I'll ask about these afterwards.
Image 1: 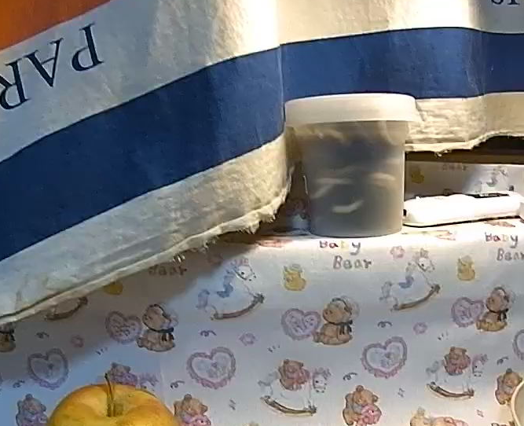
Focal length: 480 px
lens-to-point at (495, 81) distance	44.1 centimetres
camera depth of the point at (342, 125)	34.1 centimetres
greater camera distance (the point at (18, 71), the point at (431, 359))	The point at (431, 359)
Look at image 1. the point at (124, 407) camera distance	25.6 centimetres
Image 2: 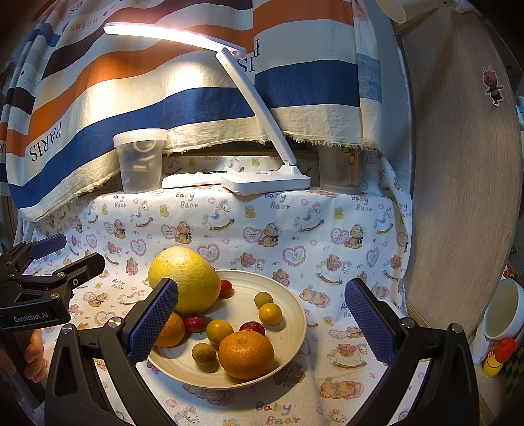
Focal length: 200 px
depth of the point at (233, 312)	23.5 centimetres
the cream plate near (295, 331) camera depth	20.2 centimetres
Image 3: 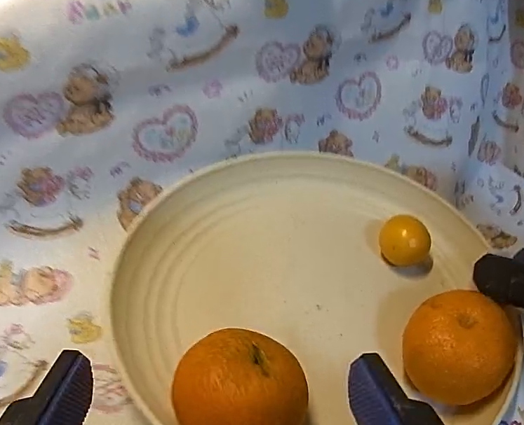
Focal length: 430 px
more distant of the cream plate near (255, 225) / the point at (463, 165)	The point at (463, 165)
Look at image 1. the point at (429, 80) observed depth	38.8 centimetres
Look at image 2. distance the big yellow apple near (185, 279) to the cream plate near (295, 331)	13.4 centimetres
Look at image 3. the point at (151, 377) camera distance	15.9 centimetres
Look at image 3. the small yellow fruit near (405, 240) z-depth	21.3 centimetres
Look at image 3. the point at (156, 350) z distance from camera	17.4 centimetres
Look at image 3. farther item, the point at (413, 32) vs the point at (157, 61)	The point at (413, 32)
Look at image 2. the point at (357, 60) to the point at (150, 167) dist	34.9 centimetres
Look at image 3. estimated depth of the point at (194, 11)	18.7 centimetres
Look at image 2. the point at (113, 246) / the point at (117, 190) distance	11.1 centimetres
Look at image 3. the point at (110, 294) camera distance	17.1 centimetres
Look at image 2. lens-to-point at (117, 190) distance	32.2 centimetres
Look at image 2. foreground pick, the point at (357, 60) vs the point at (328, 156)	The point at (357, 60)
